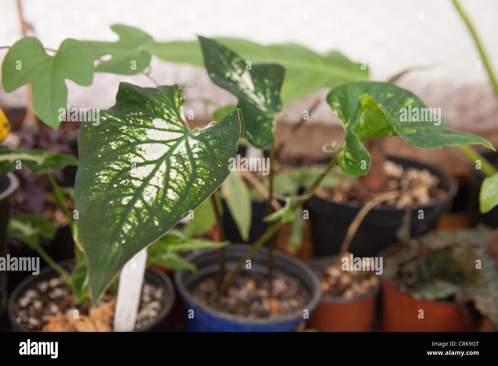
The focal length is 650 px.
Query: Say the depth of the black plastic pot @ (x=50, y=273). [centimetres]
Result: 53.1 cm
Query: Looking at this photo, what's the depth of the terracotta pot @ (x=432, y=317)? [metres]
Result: 0.553 m
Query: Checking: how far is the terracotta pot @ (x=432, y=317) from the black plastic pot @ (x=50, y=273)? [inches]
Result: 12.7 in
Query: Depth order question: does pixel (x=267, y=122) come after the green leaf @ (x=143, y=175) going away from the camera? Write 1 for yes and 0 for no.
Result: 1
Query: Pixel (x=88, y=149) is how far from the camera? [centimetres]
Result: 34.6 cm
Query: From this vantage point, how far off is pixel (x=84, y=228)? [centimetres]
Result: 32.2 cm
